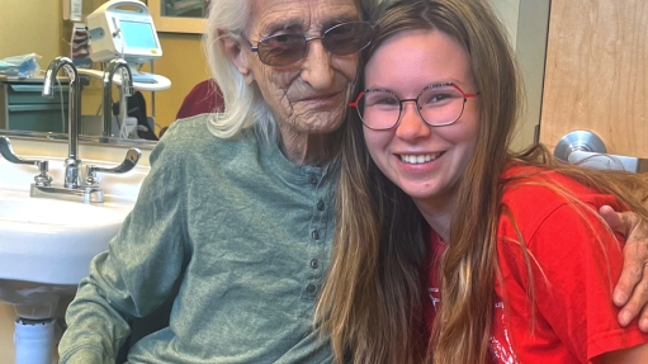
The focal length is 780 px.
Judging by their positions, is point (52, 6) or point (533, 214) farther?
point (52, 6)

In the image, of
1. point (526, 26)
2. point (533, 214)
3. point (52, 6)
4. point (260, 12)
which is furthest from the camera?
point (52, 6)

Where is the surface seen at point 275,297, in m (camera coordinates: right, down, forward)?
(-0.08, 0.18, 1.23)

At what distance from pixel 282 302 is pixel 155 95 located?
2.68 feet

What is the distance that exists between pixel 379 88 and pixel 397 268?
0.29m

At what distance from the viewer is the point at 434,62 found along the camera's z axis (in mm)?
992

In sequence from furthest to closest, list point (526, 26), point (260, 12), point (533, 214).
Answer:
1. point (526, 26)
2. point (260, 12)
3. point (533, 214)

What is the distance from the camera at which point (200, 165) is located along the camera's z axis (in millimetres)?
1271

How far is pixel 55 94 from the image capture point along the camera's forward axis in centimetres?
192

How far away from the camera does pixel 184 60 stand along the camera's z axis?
1844 mm

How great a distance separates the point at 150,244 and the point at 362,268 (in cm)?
38

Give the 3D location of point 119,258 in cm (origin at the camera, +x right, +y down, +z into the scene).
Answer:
(-34, 13, 132)

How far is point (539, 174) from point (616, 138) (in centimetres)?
37

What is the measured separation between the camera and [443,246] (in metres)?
1.13

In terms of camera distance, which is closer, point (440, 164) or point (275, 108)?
point (440, 164)

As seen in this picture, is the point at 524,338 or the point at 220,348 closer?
the point at 524,338

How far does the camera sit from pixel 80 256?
4.81 feet

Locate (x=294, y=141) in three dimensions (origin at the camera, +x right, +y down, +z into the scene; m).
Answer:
(-0.05, -0.07, 1.25)

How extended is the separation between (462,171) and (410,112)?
105mm

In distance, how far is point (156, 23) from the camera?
1.85 meters

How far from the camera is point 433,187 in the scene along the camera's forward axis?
3.29 ft

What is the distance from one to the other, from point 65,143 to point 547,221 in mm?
1399

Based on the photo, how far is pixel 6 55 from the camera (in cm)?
196
